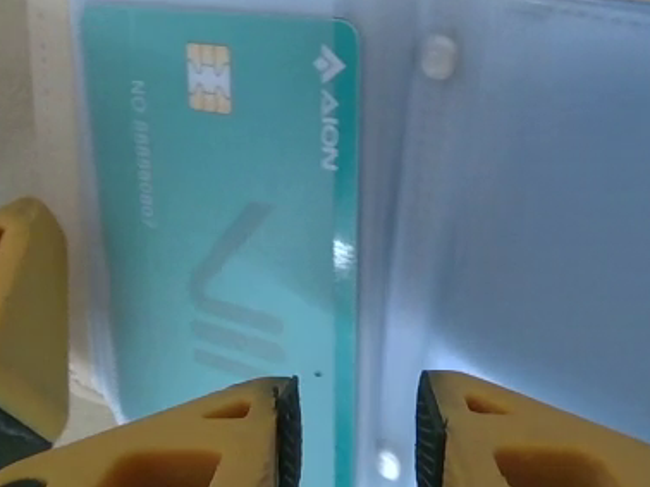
1. If you had to move the teal credit card by hand to line it up with the gripper, which sideways direction in the image would you move it? Format: JSON
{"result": "right"}
2. What vertical direction in the picture is the small snap from the teal credit card, up or down? Format: JSON
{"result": "up"}
3. From the camera's view, does the small snap sit to the right or to the left of the teal credit card? Format: JSON
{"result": "right"}
